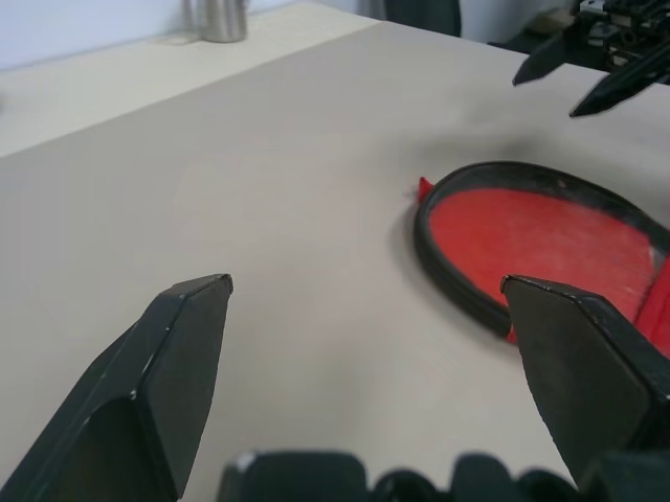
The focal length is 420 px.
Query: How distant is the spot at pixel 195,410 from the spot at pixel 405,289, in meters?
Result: 0.195 meters.
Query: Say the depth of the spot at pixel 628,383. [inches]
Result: 2.4 inches.
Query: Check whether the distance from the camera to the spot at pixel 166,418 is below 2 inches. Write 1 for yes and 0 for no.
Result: 0
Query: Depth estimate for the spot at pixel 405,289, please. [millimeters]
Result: 258 millimeters.
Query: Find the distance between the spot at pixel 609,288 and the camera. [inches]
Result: 10.2 inches.
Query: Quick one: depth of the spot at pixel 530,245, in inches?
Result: 11.2 inches.
